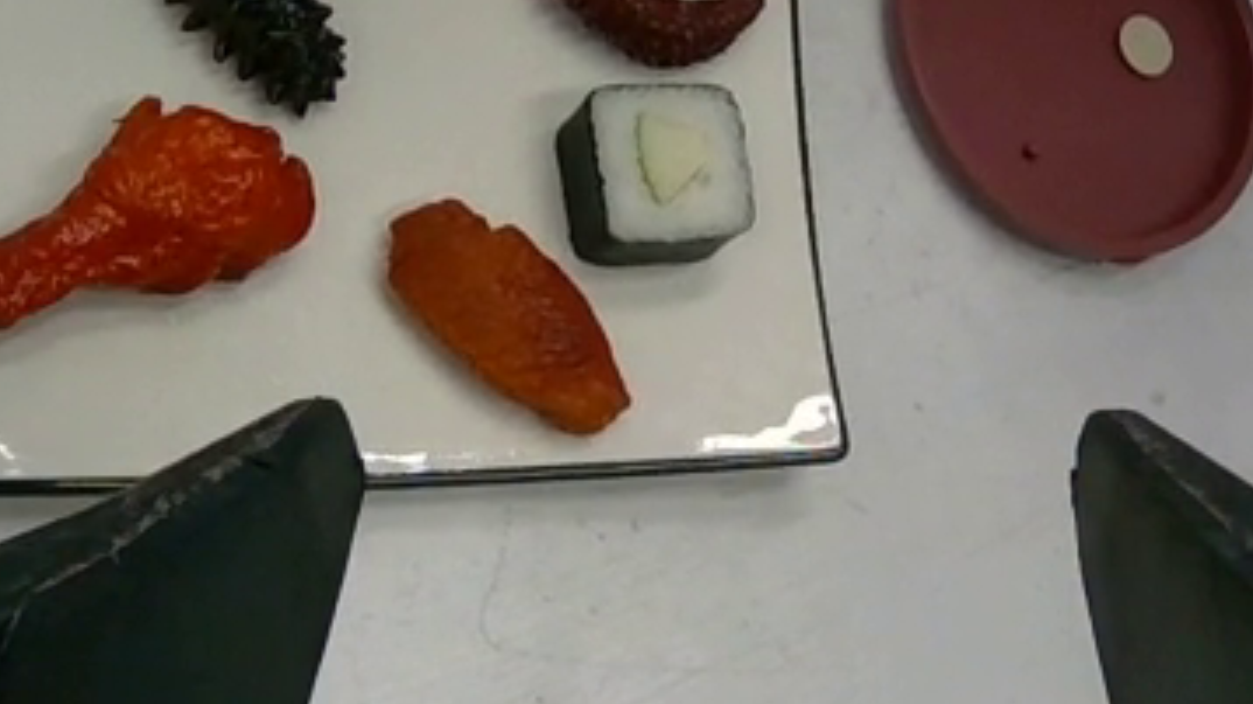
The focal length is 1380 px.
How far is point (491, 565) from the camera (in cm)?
32.8
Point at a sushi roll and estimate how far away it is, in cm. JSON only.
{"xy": [656, 173], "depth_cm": 33.7}
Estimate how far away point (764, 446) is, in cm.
36.5
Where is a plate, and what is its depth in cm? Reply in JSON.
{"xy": [1076, 26], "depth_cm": 45.3}
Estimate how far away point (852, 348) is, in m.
0.391
